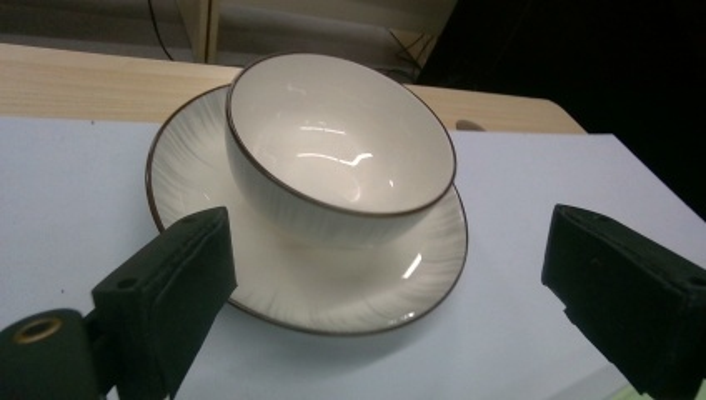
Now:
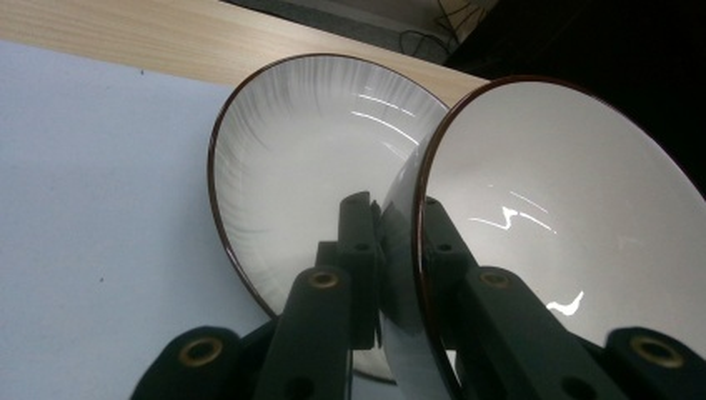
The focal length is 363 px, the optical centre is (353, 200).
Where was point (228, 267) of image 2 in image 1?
hidden
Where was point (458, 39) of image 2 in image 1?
[420, 66]
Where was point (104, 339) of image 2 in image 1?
hidden
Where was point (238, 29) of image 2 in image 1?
[183, 80]
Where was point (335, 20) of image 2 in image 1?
hidden
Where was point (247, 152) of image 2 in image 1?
[188, 169]
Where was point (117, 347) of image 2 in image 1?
hidden
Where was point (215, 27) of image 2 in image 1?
[162, 81]
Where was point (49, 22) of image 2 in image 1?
[11, 99]
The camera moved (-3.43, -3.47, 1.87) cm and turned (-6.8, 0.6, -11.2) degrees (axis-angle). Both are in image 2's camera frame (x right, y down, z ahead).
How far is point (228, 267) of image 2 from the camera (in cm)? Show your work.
Match in image 1: hidden, so can't triangulate
Depth ≈ 16.0 cm
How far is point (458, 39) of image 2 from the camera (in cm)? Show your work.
Match in image 1: (420, 66)
Lens distortion: small
Corrected for the turn = (420, 66) rotated by (6.8, -0.6, 11.2) degrees = (450, 32)
Shift in x = 450 - 458 = -8 px, too small to triangulate
Depth ≈ 188.0 cm
